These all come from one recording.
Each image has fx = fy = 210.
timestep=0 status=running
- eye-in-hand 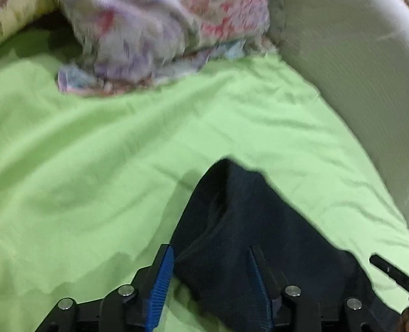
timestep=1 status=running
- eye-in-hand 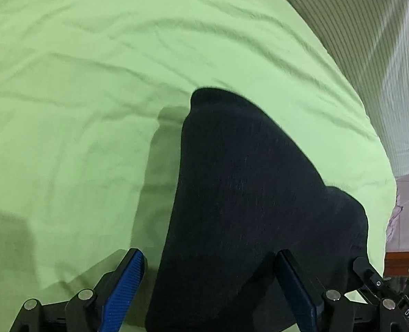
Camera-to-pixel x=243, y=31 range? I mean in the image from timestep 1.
20.2 cm.

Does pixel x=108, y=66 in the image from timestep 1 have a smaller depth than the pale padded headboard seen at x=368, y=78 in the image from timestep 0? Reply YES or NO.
YES.

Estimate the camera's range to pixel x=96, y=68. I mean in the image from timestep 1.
15.5 cm.

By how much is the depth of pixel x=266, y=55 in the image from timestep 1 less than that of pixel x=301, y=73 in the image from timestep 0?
29.0 cm.

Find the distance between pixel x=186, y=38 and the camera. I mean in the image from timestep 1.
18.7 cm.

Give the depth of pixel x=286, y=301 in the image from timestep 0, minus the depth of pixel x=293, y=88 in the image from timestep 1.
-13.8 cm.

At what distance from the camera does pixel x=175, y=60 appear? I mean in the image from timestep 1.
17.8 cm.

